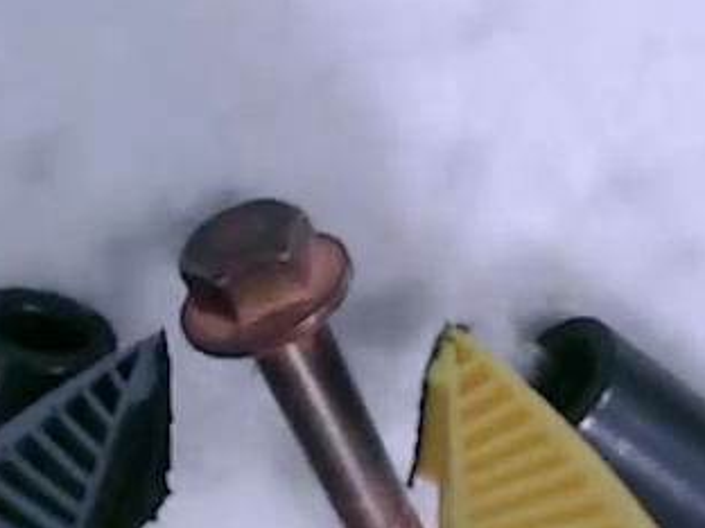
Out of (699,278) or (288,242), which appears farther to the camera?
(699,278)

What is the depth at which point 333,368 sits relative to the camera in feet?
0.40

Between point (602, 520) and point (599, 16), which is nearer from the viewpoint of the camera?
point (602, 520)

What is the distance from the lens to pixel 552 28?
0.12 meters

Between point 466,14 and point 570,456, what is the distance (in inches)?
1.99

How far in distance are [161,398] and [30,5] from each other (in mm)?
47

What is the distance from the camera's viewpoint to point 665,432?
5.12 inches

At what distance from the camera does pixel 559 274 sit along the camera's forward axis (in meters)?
0.14

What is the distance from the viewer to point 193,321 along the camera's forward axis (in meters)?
0.12

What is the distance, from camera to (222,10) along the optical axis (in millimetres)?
114

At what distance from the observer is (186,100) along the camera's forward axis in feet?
0.39

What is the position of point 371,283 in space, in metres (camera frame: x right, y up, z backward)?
(0.002, -0.002, -0.131)

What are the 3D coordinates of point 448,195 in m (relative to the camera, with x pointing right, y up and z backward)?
(0.012, 0.009, -0.128)

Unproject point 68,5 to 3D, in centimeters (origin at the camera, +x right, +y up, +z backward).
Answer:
(-3.2, 2.9, -11.1)

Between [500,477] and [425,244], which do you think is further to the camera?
[425,244]

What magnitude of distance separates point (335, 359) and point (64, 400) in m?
0.03

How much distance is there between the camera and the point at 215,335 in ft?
0.38

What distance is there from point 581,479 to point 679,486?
0.04 m

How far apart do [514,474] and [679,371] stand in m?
0.05

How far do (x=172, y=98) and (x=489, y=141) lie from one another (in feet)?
0.13

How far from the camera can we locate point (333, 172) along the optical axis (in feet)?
0.41
